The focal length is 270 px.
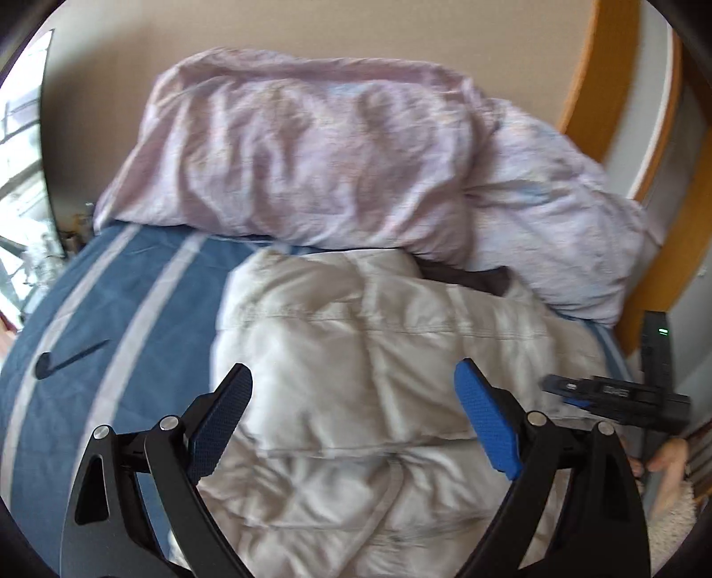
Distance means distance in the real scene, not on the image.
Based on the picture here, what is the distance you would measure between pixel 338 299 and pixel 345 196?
0.160 meters

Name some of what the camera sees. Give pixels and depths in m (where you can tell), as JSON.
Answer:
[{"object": "blue striped bedspread", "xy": [111, 303]}, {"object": "cream quilted jacket", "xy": [356, 356], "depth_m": 0.212}, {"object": "lilac pillows", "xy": [289, 147], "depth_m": 0.322}]

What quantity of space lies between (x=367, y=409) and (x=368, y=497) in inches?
2.62

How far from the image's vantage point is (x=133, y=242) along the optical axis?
0.309 metres

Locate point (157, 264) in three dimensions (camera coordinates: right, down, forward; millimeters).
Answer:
(-263, -32, 295)

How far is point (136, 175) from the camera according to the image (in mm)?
303

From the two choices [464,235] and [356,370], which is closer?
[356,370]

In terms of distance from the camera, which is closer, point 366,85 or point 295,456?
point 295,456

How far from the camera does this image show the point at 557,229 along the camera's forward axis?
1.305 feet

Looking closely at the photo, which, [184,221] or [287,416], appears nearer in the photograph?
[287,416]

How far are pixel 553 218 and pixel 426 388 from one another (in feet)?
1.377

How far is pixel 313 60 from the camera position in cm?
29.6

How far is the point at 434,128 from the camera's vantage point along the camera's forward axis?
1.105 feet

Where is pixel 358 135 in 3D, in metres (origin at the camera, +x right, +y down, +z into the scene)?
(0.004, -0.203, 0.323)

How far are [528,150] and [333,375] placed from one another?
44.9cm

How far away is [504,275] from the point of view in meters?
0.410

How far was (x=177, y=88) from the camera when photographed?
0.288 m

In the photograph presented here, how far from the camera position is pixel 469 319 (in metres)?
0.248
